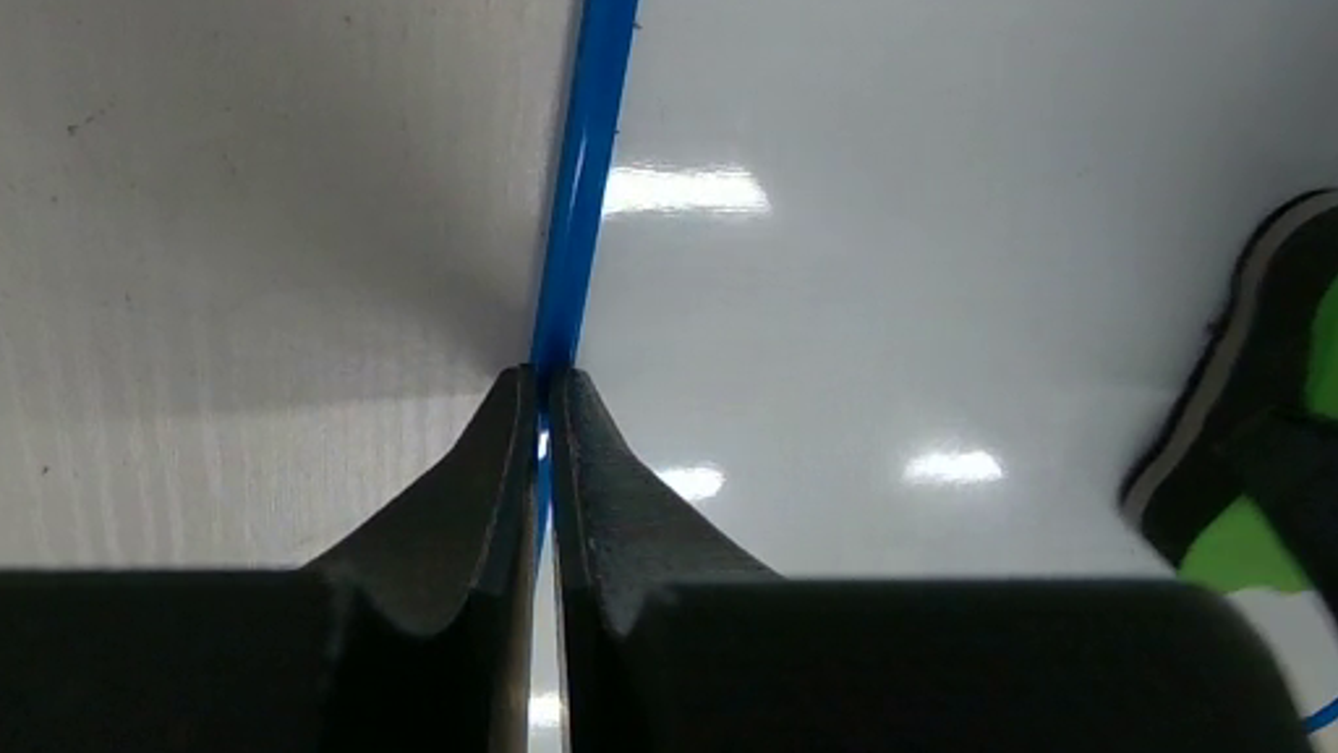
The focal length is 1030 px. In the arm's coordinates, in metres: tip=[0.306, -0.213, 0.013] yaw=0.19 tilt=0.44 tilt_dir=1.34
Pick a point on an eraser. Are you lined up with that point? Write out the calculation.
Eraser: pixel (1240, 390)
Spot straight below the gripper: (538, 374)
Offset right in the picture ≈ 0.115 m
Offset up in the picture ≈ -0.011 m
Picture right, in the arm's axes = (cos(yaw), sin(yaw)) = (cos(0.19), sin(0.19)) = (0.982, 0.189)
Picture up, in the arm's axes = (-sin(yaw), cos(yaw)) = (-0.189, 0.982)
Move = offset right × picture right + offset up × picture up = 0.115 × (0.982, 0.189) + (-0.011) × (-0.189, 0.982) = (0.115, 0.011) m
New position = tip + move = (0.306, -0.213) + (0.115, 0.011) = (0.421, -0.202) m
Distance to move = √(0.115² + 0.011²) = 0.116 m
Lined up (within 0.02 m)? 0.116 ≥ 0.02, so no
